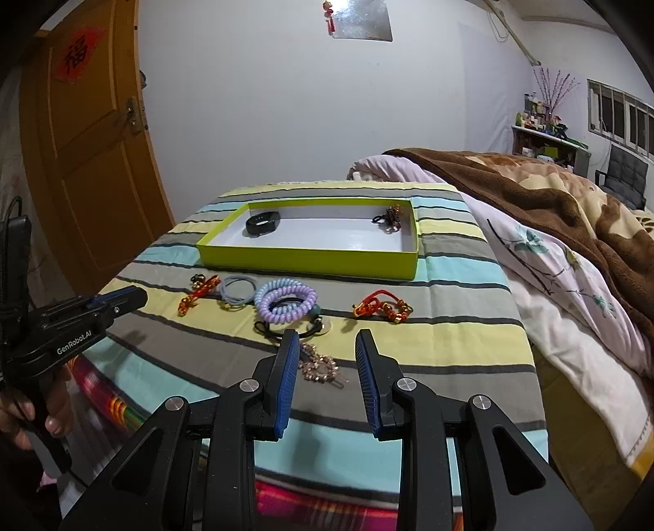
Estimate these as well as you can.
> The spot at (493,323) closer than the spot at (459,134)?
Yes.
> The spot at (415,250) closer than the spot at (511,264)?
Yes.
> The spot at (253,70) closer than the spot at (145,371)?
No.
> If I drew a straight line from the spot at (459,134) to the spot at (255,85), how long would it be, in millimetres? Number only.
1453
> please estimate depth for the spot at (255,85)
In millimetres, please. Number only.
1049
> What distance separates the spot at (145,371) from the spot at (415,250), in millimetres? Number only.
310
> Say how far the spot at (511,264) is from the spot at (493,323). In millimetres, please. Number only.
302
